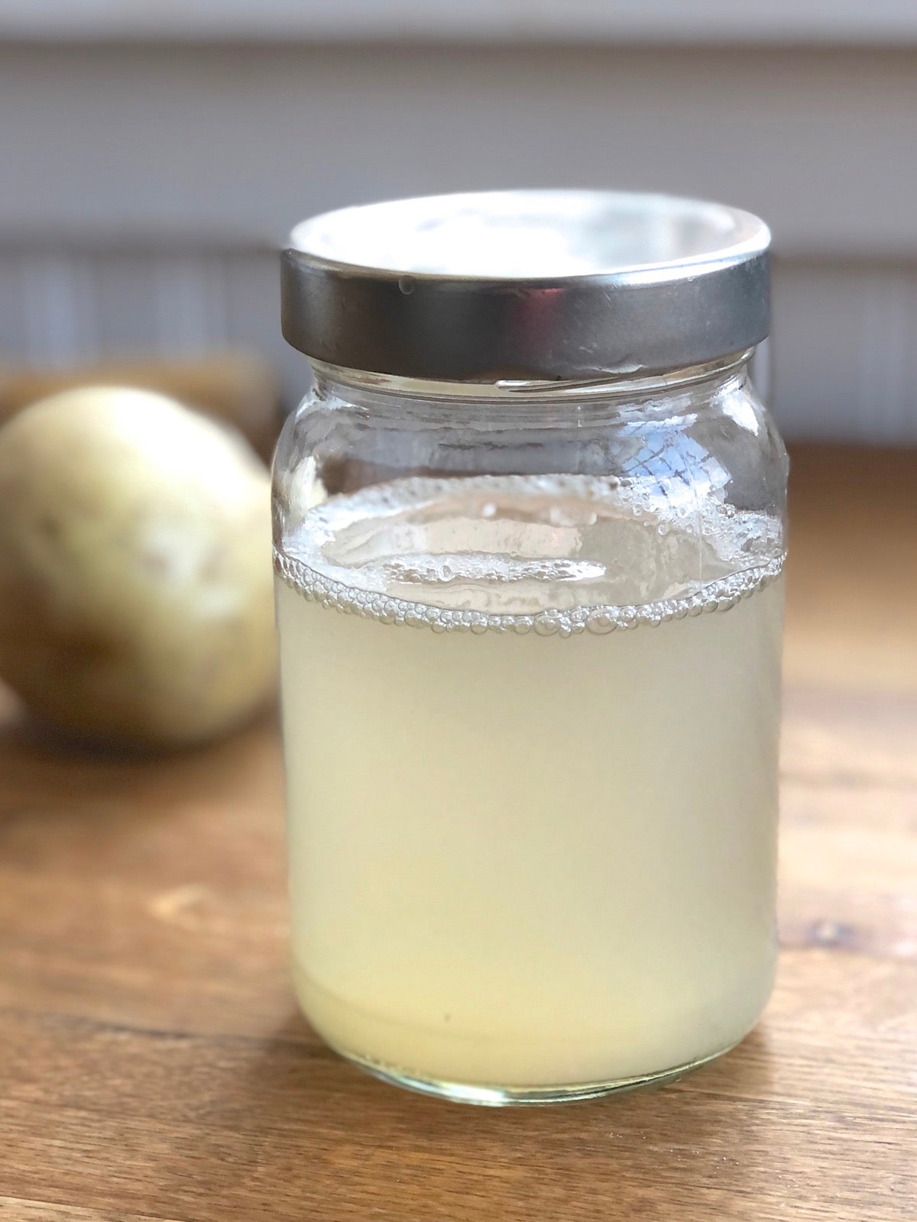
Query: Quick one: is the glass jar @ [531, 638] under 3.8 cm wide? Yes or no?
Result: No.
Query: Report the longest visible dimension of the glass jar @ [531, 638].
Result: Approx. 15.0 cm.
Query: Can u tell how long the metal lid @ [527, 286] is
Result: Approx. 7.5 cm.
